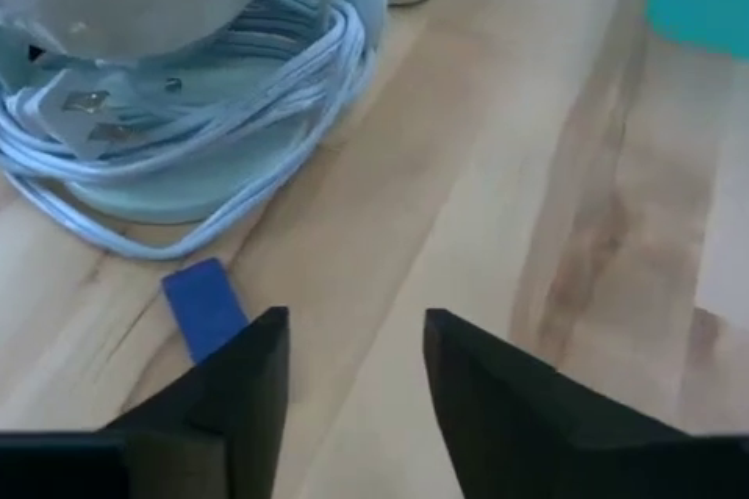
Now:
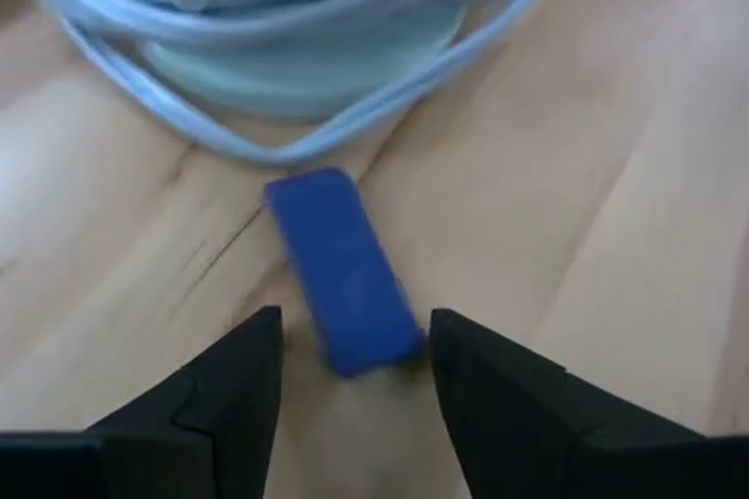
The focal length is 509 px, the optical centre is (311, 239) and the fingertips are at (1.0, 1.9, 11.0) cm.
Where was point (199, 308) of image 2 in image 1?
[112, 375]
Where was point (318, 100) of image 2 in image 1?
[195, 207]
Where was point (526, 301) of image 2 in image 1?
[357, 339]
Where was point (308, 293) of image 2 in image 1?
[191, 356]
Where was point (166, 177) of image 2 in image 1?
[85, 278]
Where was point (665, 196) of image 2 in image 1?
[461, 246]
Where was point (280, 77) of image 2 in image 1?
[164, 195]
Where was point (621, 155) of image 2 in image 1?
[430, 217]
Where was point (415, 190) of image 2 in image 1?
[274, 263]
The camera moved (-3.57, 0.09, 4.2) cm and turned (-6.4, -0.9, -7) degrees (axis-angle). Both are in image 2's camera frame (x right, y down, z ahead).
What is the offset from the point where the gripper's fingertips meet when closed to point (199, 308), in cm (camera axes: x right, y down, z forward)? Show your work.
Same point in image 1: (112, 375)
Lens distortion: small
Corrected for the turn = (112, 375) rotated by (6.4, 0.9, 7) degrees = (114, 291)
Parallax in x = 114 - 199 = -85 px
Pixels from centre = 114 - 311 = -197 px
Depth = (focal length * move right - pixels from centre * move ahead) / parallax = (509 * (-3.57) - (-197) * 4.2) / (-85) = (-1817.13 - (-827.4)) / (-85) = -989.73 / (-85) = 11.6 cm
Right of the camera = (x - centre x) * depth / focal length = (199 - 311) * 11.6 / 509 = -2.6 cm
Down from the camera = (y - centre y) * depth / focal length = (308 - 239) * 11.6 / 509 = 1.6 cm
From the fingertips = (right, down, depth) - fingertips = (-2.6, 1.6, 11.6) - (1.0, 1.9, 11.0) = (-3.6, -0.3, 0.6) cm
Would closing now pinch that exact spot? maybe
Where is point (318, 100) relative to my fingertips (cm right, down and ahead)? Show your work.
Same point in image 1: (195, 207)
Lens distortion: small
Corrected for the turn = (195, 207) rotated by (6.4, 0.9, 7) degrees = (210, 136)
Parallax in x = 210 - 318 = -108 px
Pixels from centre = 210 - 311 = -101 px
Depth = (focal length * move right - pixels from centre * move ahead) / parallax = (509 * (-3.57) - (-101) * 4.2) / (-108) = (-1817.13 - (-424.2)) / (-108) = -1392.93 / (-108) = 12.9 cm
Right of the camera = (x - centre x) * depth / focal length = (318 - 311) * 12.9 / 509 = 0.2 cm
Down from the camera = (y - centre y) * depth / focal length = (100 - 239) * 12.9 / 509 = -3.5 cm
From the fingertips = (right, down, depth) - fingertips = (0.2, -3.5, 12.9) - (1.0, 1.9, 11.0) = (-0.8, -5.4, 1.9) cm
Would closing now pinch that exact spot? no
